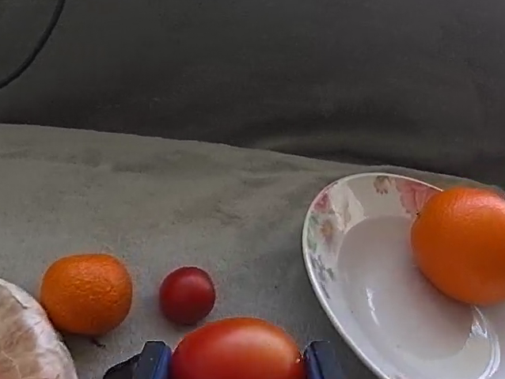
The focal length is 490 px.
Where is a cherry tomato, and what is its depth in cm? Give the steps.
Pixel: (187, 294)
Endpoints: (158, 296), (216, 296)
Size in pixels = 216 - 158 = 58 px
Actual size: about 2.5 cm
Depth = focal length * actual size / size in pixels = 490 * 2.5 / 58 = 21.1 cm
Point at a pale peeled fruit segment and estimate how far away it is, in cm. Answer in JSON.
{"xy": [18, 361], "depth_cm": 16.0}
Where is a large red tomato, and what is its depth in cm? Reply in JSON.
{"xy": [239, 377], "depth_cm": 10.7}
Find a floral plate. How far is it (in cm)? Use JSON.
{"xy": [374, 313], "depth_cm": 24.5}
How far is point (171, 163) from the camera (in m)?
0.292
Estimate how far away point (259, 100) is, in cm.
33.5
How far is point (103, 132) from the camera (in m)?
0.295
